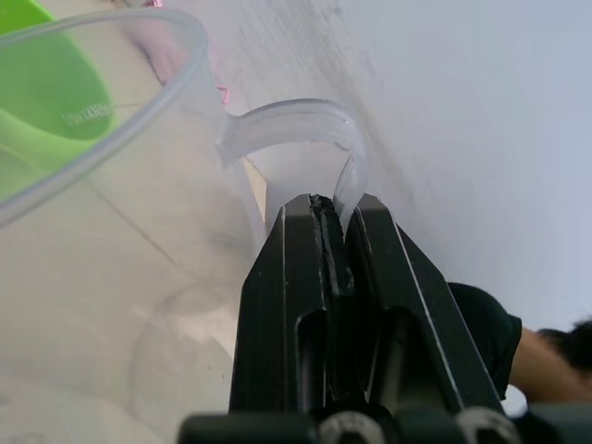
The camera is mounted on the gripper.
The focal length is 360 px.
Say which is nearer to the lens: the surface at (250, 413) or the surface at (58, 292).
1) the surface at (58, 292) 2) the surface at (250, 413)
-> 2) the surface at (250, 413)
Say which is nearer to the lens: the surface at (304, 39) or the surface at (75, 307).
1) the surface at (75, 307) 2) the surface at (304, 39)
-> 1) the surface at (75, 307)
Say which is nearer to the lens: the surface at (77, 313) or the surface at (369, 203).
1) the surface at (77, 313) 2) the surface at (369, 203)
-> 2) the surface at (369, 203)
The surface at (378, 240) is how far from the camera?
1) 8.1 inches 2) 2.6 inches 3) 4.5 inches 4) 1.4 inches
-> 2) 2.6 inches
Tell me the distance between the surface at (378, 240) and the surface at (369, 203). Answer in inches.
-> 0.6 inches
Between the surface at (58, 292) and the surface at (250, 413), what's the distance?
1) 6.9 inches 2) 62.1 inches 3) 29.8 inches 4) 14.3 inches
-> 1) 6.9 inches
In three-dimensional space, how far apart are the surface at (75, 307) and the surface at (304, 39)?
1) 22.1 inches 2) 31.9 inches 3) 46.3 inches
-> 1) 22.1 inches
